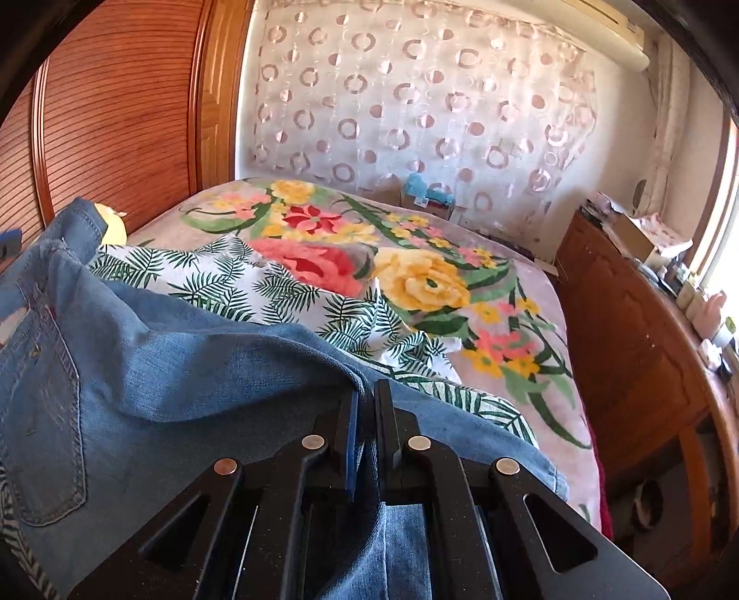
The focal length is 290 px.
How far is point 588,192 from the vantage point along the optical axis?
1.255m

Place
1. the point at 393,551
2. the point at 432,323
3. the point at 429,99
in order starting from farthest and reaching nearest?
the point at 429,99
the point at 432,323
the point at 393,551

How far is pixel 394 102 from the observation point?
130.3 centimetres

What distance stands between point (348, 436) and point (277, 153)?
2.045 m

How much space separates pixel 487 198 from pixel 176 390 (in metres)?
1.760

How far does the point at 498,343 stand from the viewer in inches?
23.93

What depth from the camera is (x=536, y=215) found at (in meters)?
1.455

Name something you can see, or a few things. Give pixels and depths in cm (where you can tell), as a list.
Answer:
- floral blanket [415, 276]: 73.5 cm
- bed [530, 295]: 80.2 cm
- white fern-print sheet [259, 286]
- blue jeans [184, 369]

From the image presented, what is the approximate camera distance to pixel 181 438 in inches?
4.77

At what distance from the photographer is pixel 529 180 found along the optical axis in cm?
134.5

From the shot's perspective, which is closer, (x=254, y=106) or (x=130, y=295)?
(x=130, y=295)

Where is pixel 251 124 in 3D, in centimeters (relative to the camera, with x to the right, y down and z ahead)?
(-79.9, -133.1, 155.7)

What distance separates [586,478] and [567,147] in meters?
1.671

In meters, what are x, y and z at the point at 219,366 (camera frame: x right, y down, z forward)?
(-0.076, 0.026, 0.134)

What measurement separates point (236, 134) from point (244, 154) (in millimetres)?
182

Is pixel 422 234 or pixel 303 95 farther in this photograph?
pixel 303 95

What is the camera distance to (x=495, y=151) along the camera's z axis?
4.339 feet

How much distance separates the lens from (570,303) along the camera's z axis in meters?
1.316
